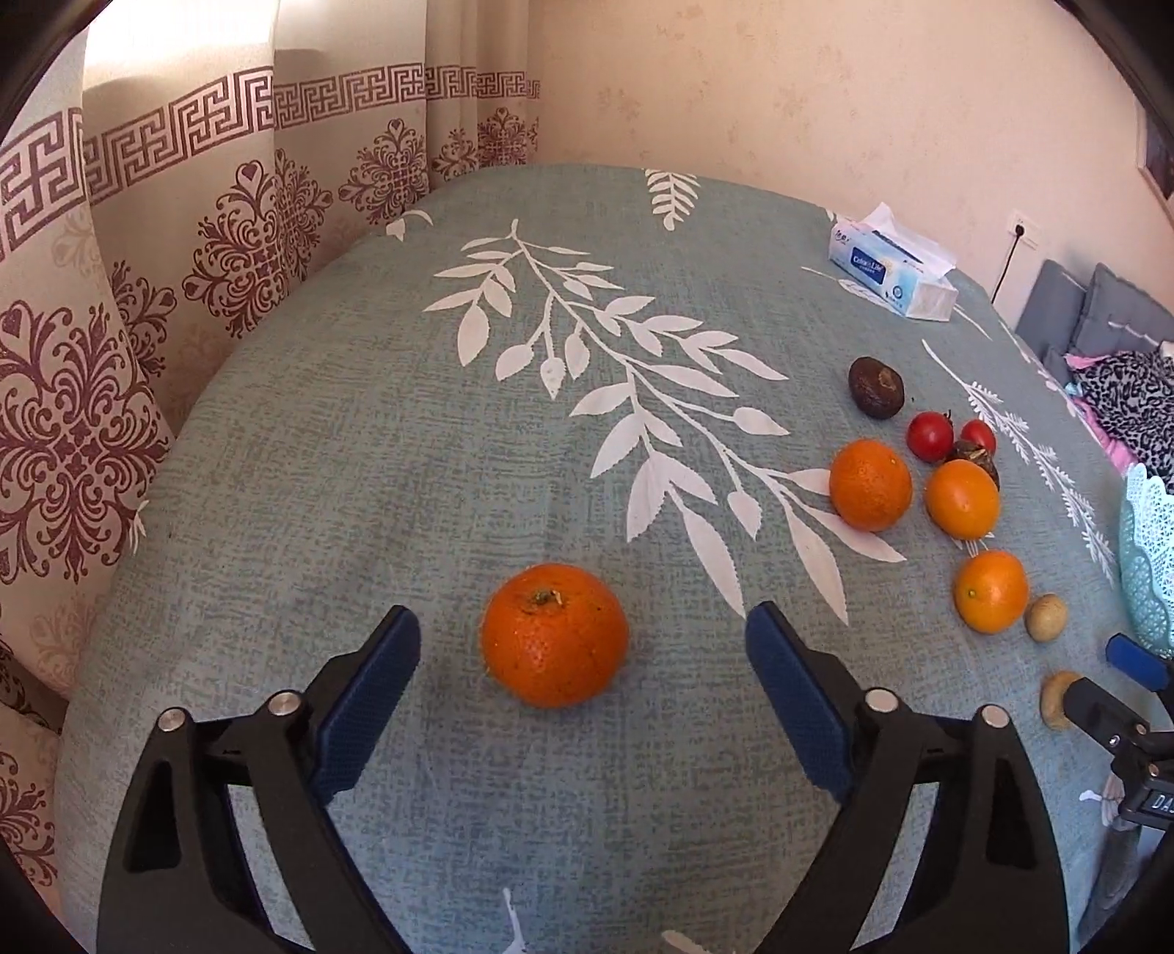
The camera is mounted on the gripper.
If I'm looking through this camera, how far away is the tissue pack at (892, 276) in millimetres? 311
Compared to 15 mm, is the lone orange at (553, 635) wider? yes
What's the distance from my viewpoint to the lone orange at (553, 635) in millimetres? 101
